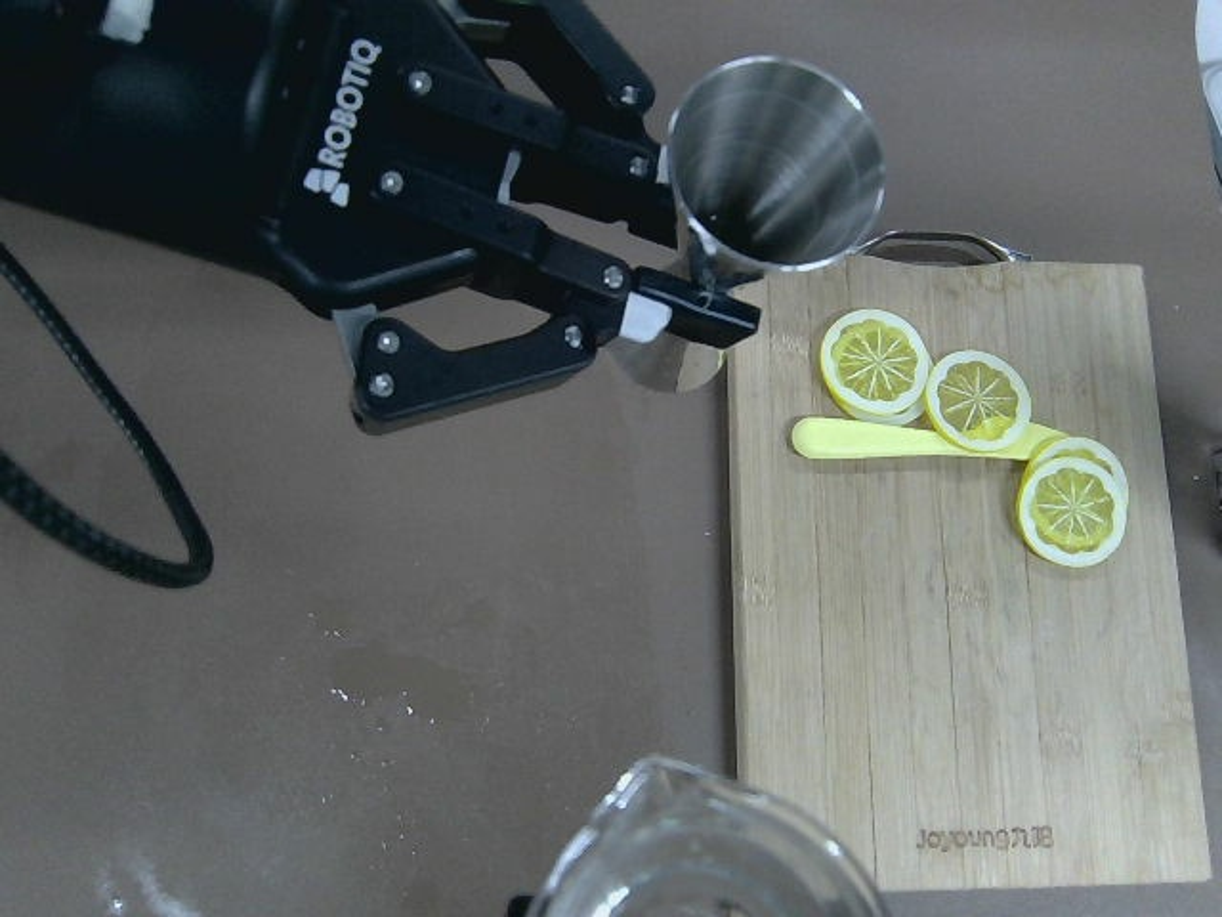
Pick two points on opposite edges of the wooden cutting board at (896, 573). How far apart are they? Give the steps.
Real span: about 23.9 cm
Edges: (735, 578), (1175, 565)
Apparent span = sqrt((1175 - 735)^2 + (578 - 565)^2) = 440 px
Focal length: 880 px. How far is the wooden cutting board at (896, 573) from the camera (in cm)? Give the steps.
Distance = focal length * real span / apparent span = 880 * 23.9 / 440 = 47.8 cm
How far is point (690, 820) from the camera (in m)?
0.213
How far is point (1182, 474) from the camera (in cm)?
49.2
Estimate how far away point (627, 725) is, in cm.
44.7
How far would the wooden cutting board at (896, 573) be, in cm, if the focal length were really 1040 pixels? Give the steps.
Distance = focal length * real span / apparent span = 1040 * 23.9 / 440 = 56.5 cm
